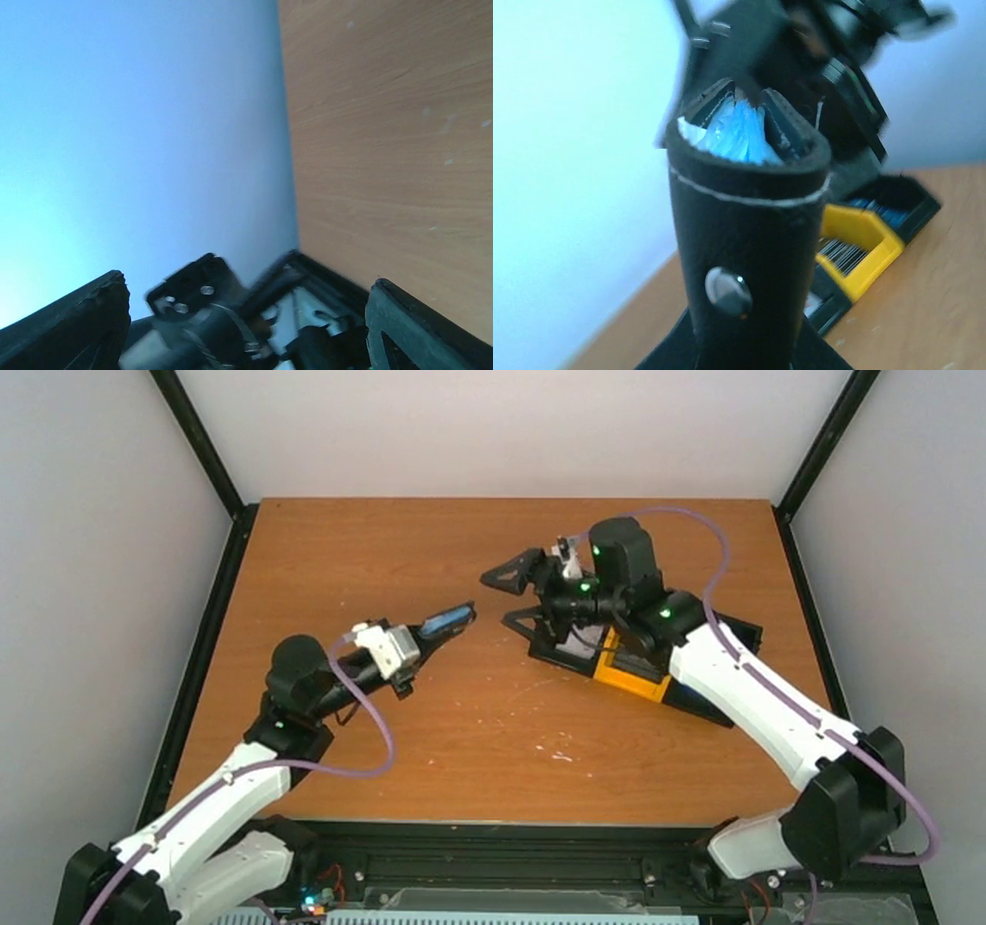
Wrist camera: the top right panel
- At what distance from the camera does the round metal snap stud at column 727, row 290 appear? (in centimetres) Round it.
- 5 centimetres
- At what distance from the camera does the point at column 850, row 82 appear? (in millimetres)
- 158 millimetres
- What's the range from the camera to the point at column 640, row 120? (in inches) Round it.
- 27 inches
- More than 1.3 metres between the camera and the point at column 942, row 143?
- No
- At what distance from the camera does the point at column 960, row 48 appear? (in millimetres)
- 562 millimetres
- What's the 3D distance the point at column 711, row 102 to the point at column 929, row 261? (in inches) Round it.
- 19 inches
